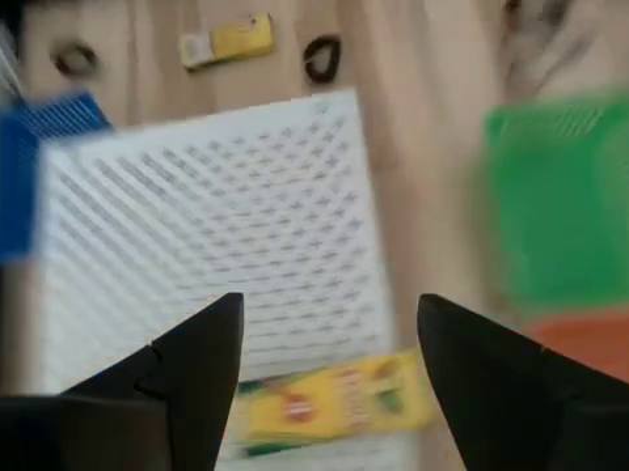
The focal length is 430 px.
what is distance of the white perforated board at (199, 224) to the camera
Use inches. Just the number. 10.2
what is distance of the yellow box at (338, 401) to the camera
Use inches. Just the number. 8.2
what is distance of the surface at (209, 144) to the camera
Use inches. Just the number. 10.6
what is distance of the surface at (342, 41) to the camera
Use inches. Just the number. 16.8
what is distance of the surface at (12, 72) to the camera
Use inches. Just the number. 18.3
